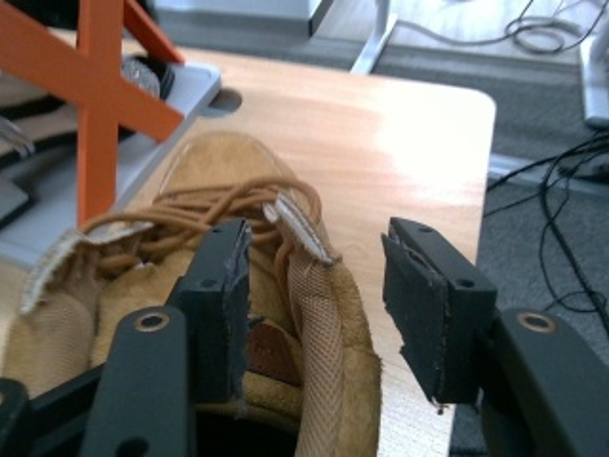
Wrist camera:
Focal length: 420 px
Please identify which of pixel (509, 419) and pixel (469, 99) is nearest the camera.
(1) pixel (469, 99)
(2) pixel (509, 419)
(2) pixel (509, 419)

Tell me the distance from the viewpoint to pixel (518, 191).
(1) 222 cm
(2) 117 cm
(2) 117 cm

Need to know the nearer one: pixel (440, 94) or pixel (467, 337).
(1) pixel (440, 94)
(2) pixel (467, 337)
(2) pixel (467, 337)

